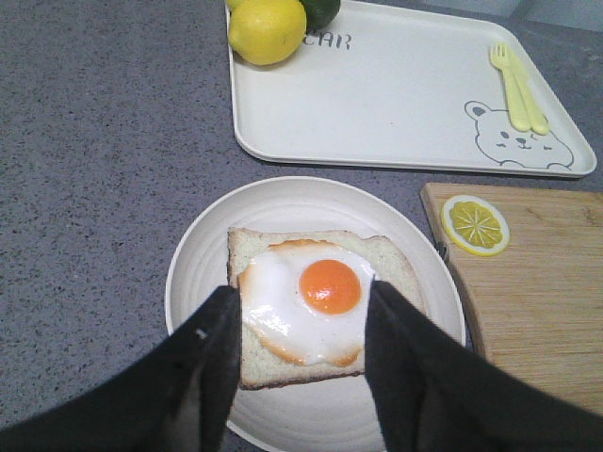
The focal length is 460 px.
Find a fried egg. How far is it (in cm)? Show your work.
Location: (304, 287)
Edge pixels: (292, 362), (313, 240)
Span in the image = sqrt((313 - 292)**2 + (362 - 240)**2) = 124 px
Physical span ~ 8.6 cm
Depth = focal length * physical span / span in the image = 460 * 8.6 / 124 = 31.9 cm
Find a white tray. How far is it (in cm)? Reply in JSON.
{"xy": [397, 88], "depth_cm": 49.7}
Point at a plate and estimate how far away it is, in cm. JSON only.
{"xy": [323, 416], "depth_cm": 28.4}
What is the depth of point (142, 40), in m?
0.455
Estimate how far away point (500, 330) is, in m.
0.330
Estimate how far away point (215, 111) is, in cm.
41.8
